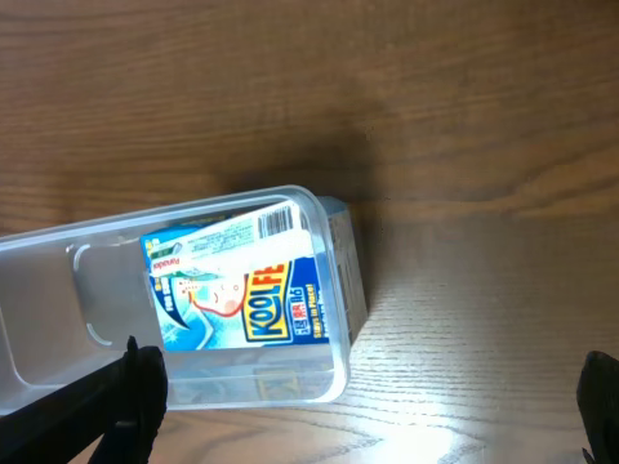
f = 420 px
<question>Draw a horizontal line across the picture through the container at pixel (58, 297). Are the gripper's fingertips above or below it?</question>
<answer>below</answer>
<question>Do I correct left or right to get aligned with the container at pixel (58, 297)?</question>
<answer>left</answer>
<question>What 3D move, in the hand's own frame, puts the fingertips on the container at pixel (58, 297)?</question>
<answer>31.6 cm to the left, then 16.2 cm down, then 27.6 cm forward</answer>
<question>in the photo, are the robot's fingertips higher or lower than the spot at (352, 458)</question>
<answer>higher</answer>
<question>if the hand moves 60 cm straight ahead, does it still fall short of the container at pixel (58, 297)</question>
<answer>no</answer>
